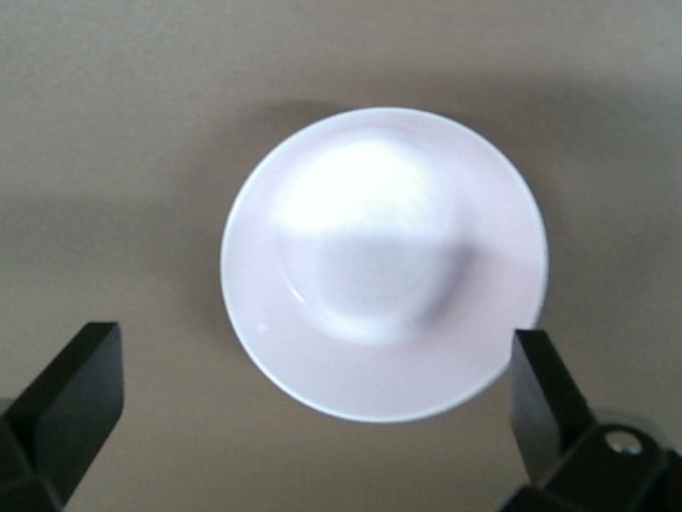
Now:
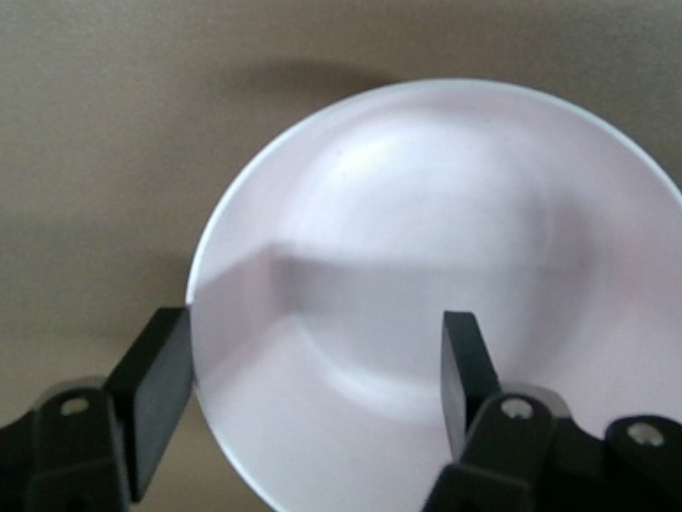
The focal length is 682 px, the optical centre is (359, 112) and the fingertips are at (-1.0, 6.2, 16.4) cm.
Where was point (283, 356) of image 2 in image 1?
[276, 296]
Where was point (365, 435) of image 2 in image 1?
[329, 351]
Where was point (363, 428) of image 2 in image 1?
[328, 347]
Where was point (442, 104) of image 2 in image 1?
[376, 127]
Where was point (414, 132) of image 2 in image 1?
[361, 146]
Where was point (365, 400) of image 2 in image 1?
[327, 329]
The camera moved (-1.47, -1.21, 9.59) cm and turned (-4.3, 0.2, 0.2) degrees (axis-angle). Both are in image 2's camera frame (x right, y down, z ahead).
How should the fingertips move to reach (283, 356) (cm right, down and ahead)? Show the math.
In image 1: (276, 296)
Lens distortion: small
Corrected for the turn = (276, 296) rotated by (4.3, -0.2, -0.2) degrees = (276, 242)
Disparity in y = 242 - 356 = -114 px
Pixels from centre = 242 - 112 = 130 px
Depth = (focal length * move down - pixels from centre * move ahead) / disparity = (682 * (-1.21) - 130 * 9.59) / (-114) = (-825.22 - 1246.7) / (-114) = -2071.92 / (-114) = 18.2 cm
Right of the camera = (x - centre x) * depth / focal length = (283 - 359) * 18.2 / 682 = -2.0 cm
Down from the camera = (y - centre y) * depth / focal length = (356 - 112) * 18.2 / 682 = 6.5 cm
Offset = (right, down, depth) - fingertips = (-2.0, 6.5, 18.2) - (-1.0, 6.2, 16.4) = (-1.0, 0.3, 1.8) cm
Between the fingers? no
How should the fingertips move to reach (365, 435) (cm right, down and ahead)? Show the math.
In image 1: (329, 351)
Lens distortion: small
Corrected for the turn = (329, 351) rotated by (4.3, -0.2, -0.2) degrees = (328, 295)
Disparity in y = 295 - 435 = -140 px
Pixels from centre = 295 - 112 = 183 px
Depth = (focal length * move down - pixels from centre * move ahead) / disparity = (682 * (-1.21) - 183 * 9.59) / (-140) = (-825.22 - 1754.97) / (-140) = -2580.19 / (-140) = 18.4 cm
Right of the camera = (x - centre x) * depth / focal length = (365 - 359) * 18.4 / 682 = 0.2 cm
Down from the camera = (y - centre y) * depth / focal length = (435 - 112) * 18.4 / 682 = 8.7 cm
Offset = (right, down, depth) - fingertips = (0.2, 8.7, 18.4) - (-1.0, 6.2, 16.4) = (1.2, 2.5, 2.0) cm
Between the fingers? no
